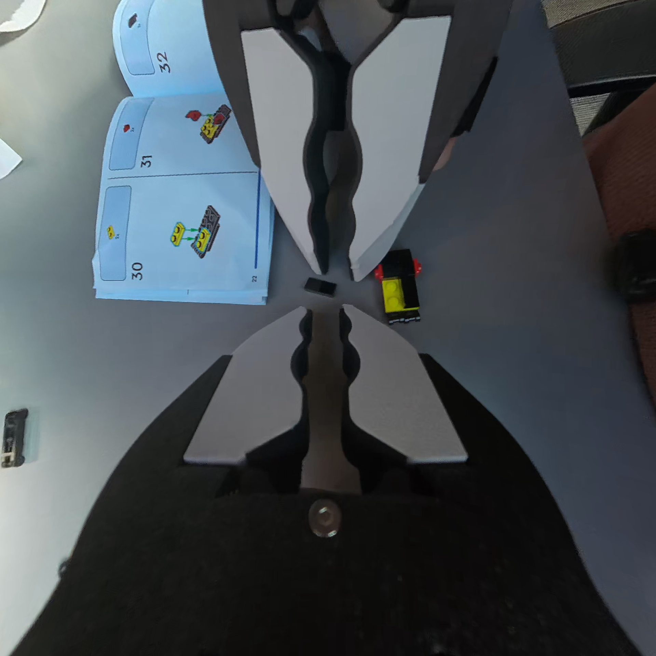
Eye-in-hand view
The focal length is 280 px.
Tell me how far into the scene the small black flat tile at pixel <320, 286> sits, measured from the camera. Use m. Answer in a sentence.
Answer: Relative to the camera, the small black flat tile at pixel <320, 286> sits at a depth of 0.150 metres.
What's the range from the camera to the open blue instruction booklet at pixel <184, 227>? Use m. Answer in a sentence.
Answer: The distance between the camera and the open blue instruction booklet at pixel <184, 227> comes out to 0.152 metres.
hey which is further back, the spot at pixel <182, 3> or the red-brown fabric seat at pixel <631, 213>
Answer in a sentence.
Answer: Ranking the spot at pixel <182, 3> and the red-brown fabric seat at pixel <631, 213> by depth, the farther comes out as the spot at pixel <182, 3>.
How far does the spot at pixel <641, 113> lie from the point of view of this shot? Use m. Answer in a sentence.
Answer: The camera sees the spot at pixel <641, 113> at a depth of 0.139 metres.
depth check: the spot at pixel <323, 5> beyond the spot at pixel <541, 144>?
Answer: nope
